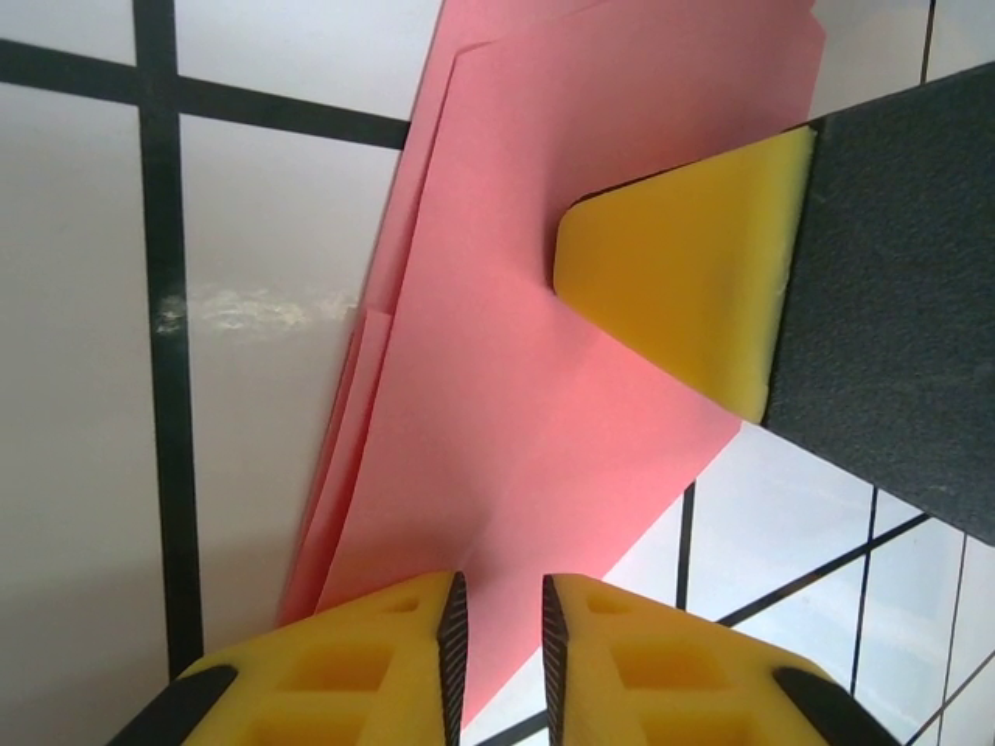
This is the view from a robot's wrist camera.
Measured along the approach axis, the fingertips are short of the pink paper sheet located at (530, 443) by 19 mm.
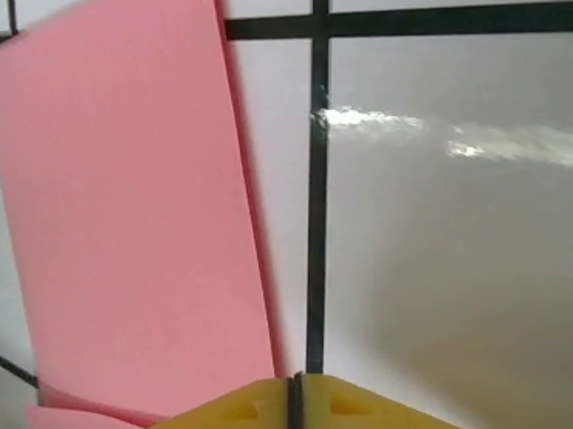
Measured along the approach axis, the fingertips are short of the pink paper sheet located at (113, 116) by 63 mm.
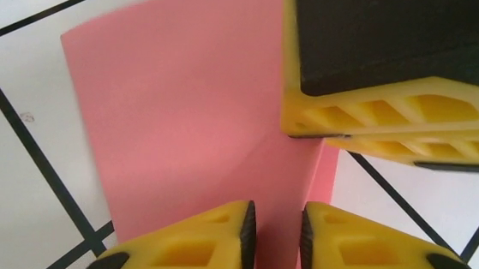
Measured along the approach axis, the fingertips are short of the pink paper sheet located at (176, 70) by 72 mm.
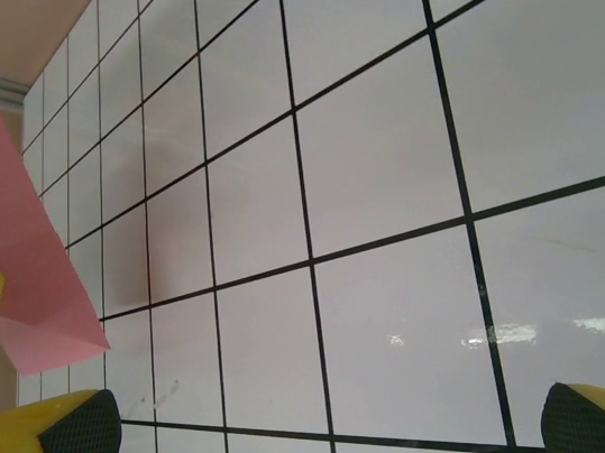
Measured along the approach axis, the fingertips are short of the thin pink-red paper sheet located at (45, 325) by 166 mm.
